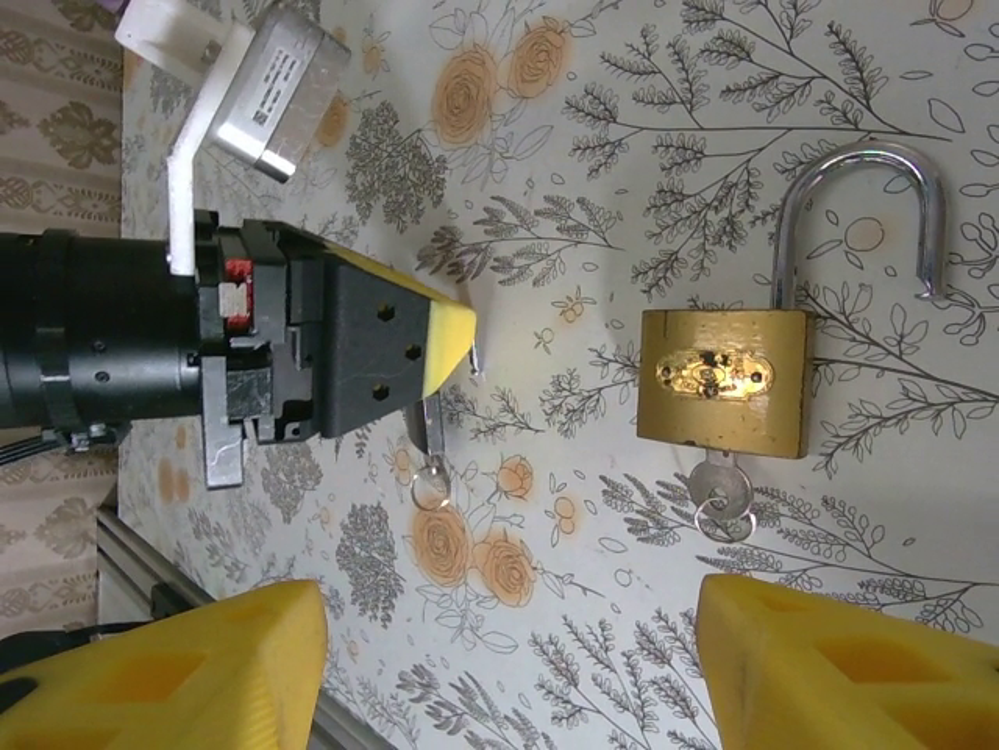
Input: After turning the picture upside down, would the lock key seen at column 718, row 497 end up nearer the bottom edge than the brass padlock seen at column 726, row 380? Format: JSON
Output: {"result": "no"}
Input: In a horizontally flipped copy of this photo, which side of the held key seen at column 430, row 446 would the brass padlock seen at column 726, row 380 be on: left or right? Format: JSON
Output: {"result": "left"}
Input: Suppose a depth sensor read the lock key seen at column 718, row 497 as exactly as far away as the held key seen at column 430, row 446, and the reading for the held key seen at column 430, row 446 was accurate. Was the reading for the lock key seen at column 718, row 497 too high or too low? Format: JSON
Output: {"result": "too high"}
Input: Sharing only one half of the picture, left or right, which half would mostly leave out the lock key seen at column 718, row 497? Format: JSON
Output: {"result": "left"}
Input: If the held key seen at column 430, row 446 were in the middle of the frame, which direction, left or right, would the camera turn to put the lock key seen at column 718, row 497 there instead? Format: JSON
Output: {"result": "right"}
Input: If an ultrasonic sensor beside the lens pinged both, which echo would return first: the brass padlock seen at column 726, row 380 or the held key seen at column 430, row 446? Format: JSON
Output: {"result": "the brass padlock"}
